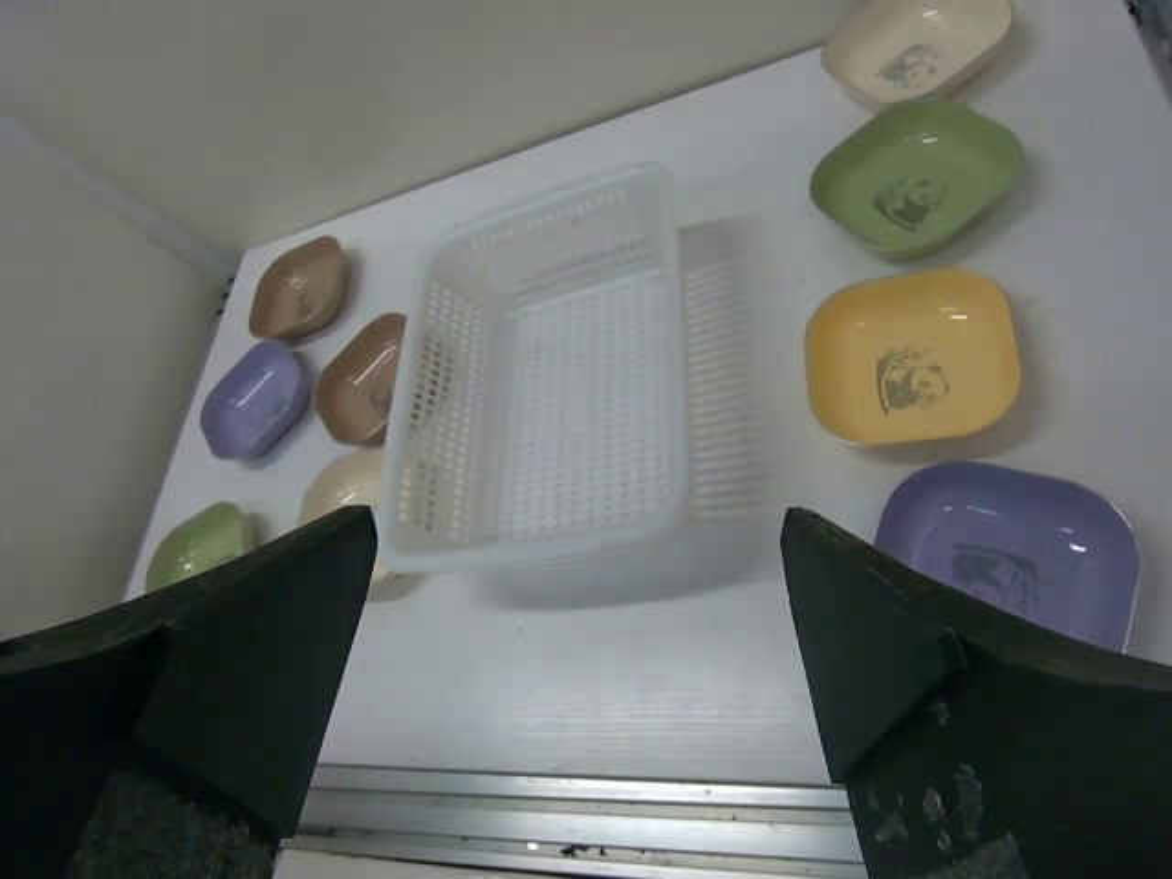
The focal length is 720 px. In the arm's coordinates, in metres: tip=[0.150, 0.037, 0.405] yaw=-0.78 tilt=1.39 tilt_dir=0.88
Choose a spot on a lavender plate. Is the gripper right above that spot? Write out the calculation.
Lavender plate: at (1028, 541)
Going straight down, the gripper lands at: (865, 730)
Error right in the picture ≈ 0.122 m
Error up in the picture ≈ 0.109 m
Picture right, in the arm's axes = (cos(yaw), sin(yaw)) = (cos(-0.78), sin(-0.78)) = (0.711, -0.703)
Picture up, in the arm's axes = (-sin(yaw), cos(yaw)) = (0.703, 0.711)
Move = error right * picture right + error up * picture up = 0.122 * (0.711, -0.703) + 0.109 * (0.703, 0.711) = (0.163, -0.008) m
Target = tip + move = (0.150, 0.037) + (0.163, -0.008) = (0.313, 0.029) m
Length of the move = sqrt(0.163^2 + (-0.008)^2) = 0.163 m
Lined up (within 0.02 m)? 0.163 >= 0.02, so no
